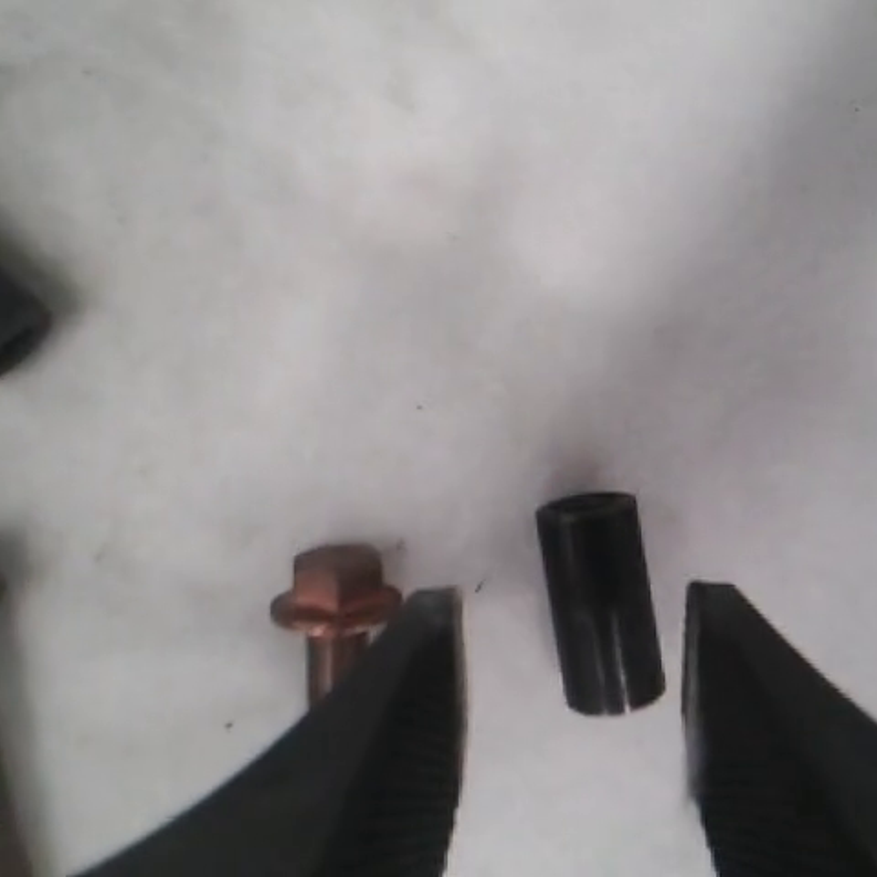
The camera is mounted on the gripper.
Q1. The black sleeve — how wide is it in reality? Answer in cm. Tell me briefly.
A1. In reality, the black sleeve is 1.6 cm wide.

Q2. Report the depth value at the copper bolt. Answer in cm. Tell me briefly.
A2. The copper bolt sits 13.3 cm from the camera.

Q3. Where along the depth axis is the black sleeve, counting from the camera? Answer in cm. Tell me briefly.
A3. The camera is separated from the black sleeve by 14.0 cm.

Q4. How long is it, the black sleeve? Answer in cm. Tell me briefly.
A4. Physically, the black sleeve is about 3.5 cm in length.

